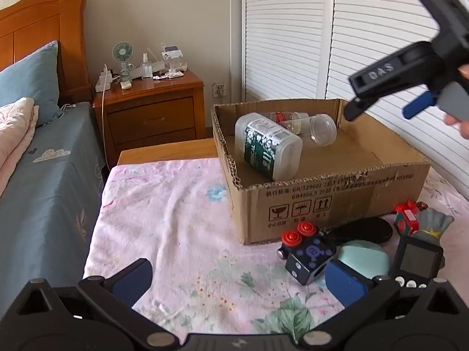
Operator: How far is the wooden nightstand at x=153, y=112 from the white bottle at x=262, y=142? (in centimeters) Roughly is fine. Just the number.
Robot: 89
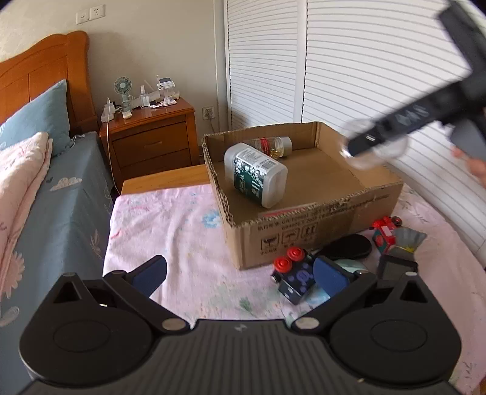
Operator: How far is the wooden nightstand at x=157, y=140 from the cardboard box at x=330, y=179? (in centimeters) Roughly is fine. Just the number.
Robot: 91
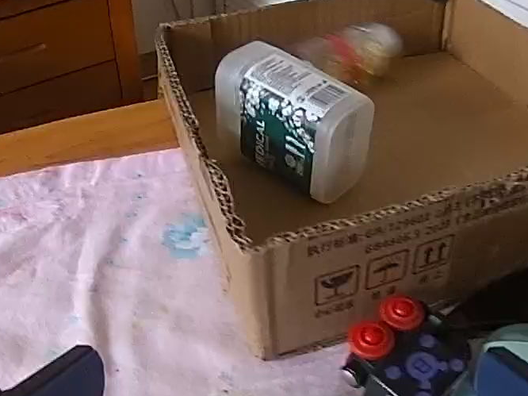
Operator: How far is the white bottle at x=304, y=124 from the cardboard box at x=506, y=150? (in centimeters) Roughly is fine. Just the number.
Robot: 16
